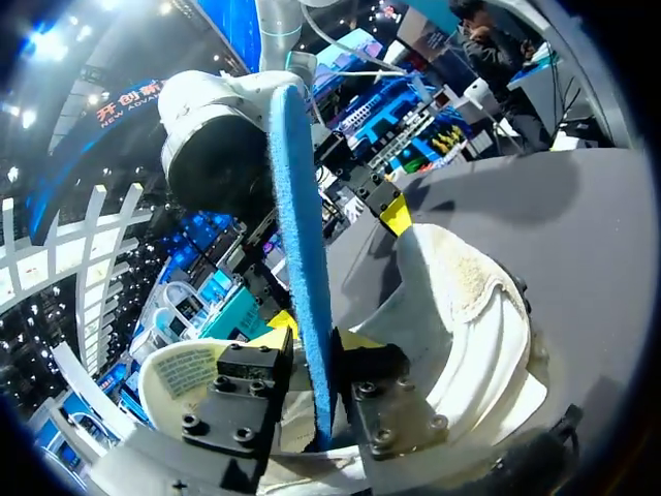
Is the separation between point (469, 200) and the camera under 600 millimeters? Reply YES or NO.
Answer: YES.
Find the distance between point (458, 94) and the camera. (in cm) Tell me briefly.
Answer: The estimated depth of point (458, 94) from the camera is 334 centimeters.
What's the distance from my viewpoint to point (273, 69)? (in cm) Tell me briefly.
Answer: From the viewpoint of this photo, point (273, 69) is 42 centimeters away.
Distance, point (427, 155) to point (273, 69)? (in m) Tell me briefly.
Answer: Between point (427, 155) and point (273, 69), the distance is 2.14 meters.
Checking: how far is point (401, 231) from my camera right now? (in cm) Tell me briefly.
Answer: The estimated depth of point (401, 231) from the camera is 12 centimeters.
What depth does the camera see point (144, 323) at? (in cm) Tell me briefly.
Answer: In camera coordinates, point (144, 323) has a depth of 468 centimeters.
